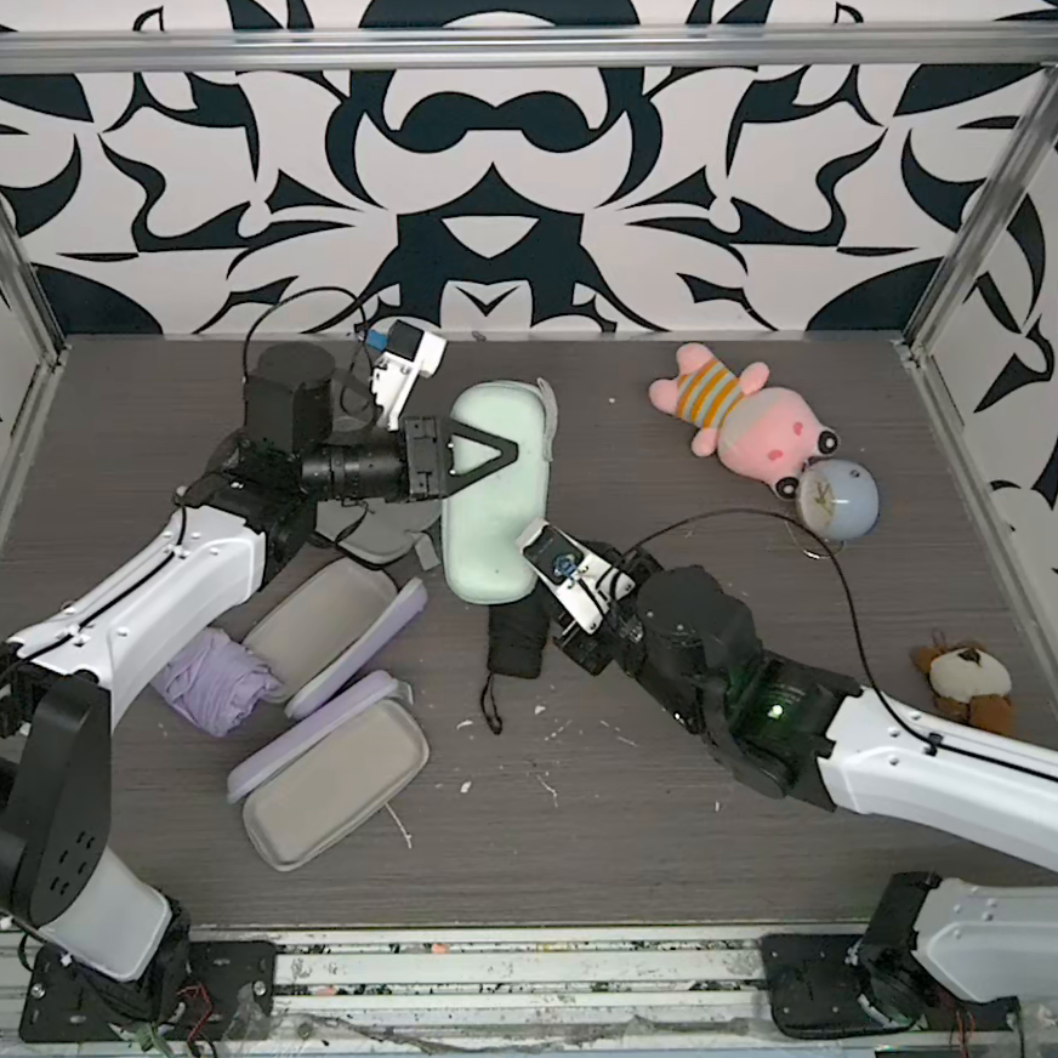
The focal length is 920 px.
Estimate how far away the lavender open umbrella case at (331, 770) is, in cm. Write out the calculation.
Real size ≈ 18.8 cm
Opposite edges: (245, 832), (417, 709)
Apparent size = sqrt((417 - 245)^2 + (832 - 709)^2) = 211 px
Distance = focal length * real size / apparent size = 920 * 18.8 / 211 = 82.0 cm
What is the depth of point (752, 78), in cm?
99.6
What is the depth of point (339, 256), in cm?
116.7
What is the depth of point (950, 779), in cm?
51.8
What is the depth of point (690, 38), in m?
0.964
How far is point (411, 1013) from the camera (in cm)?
74.4
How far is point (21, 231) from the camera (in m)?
1.137
